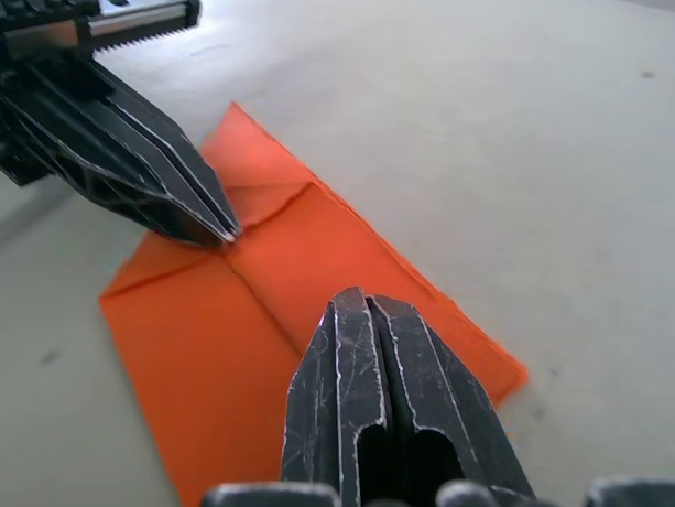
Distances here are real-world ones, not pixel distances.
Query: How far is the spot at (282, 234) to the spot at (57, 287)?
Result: ~7 centimeters.
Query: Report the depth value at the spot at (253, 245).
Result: ~13 centimeters.
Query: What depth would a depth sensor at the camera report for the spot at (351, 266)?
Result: ~12 centimeters.
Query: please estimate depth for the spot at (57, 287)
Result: ~13 centimeters.
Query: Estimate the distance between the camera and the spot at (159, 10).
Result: ~15 centimeters.
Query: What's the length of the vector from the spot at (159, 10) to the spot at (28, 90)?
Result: ~5 centimeters.
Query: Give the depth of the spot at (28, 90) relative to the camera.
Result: ~12 centimeters.
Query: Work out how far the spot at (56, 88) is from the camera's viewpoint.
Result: ~12 centimeters.
